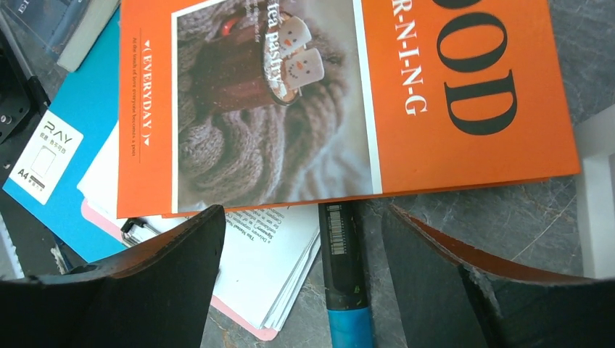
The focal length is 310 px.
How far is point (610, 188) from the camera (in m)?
0.161
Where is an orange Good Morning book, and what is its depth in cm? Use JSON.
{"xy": [299, 101], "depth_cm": 18.4}
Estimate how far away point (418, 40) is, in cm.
16.4
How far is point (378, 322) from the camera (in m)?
0.208
